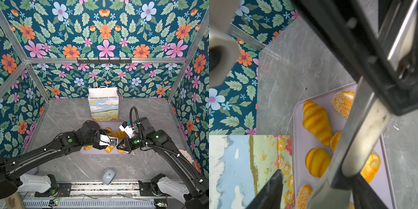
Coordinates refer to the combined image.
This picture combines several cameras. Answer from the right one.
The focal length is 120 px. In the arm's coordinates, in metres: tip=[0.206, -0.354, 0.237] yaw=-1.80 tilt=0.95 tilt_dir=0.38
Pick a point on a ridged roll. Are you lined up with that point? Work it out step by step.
Ridged roll: at (317, 161)
Going straight down, the gripper lands at: (375, 155)
Gap right in the image ≈ -0.136 m
Gap up in the image ≈ -0.017 m
Image right, in the arm's axes = (cos(yaw), sin(yaw)) = (cos(-1.80), sin(-1.80)) = (-0.227, -0.974)
Image up, in the arm's axes = (-sin(yaw), cos(yaw)) = (0.974, -0.227)
Move = gap right * image right + gap up * image up = -0.136 * (-0.227, -0.974) + (-0.017) * (0.974, -0.227) = (0.014, 0.136) m
New position = tip + move = (0.206, -0.354) + (0.014, 0.136) = (0.220, -0.218) m
Distance to move = sqrt(0.014^2 + 0.136^2) = 0.137 m
Lined up (within 0.02 m)? 0.137 >= 0.02, so no
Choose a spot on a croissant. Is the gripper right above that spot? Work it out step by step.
Croissant: at (315, 120)
Going straight down, the gripper lands at: (375, 155)
Gap right in the image ≈ -0.135 m
Gap up in the image ≈ 0.080 m
Image right, in the arm's axes = (cos(yaw), sin(yaw)) = (cos(-1.80), sin(-1.80)) = (-0.227, -0.974)
Image up, in the arm's axes = (-sin(yaw), cos(yaw)) = (0.974, -0.227)
Move = gap right * image right + gap up * image up = -0.135 * (-0.227, -0.974) + 0.080 * (0.974, -0.227) = (0.109, 0.113) m
New position = tip + move = (0.206, -0.354) + (0.109, 0.113) = (0.315, -0.241) m
Distance to move = sqrt(0.109^2 + 0.113^2) = 0.157 m
Lined up (within 0.02 m)? 0.157 >= 0.02, so no
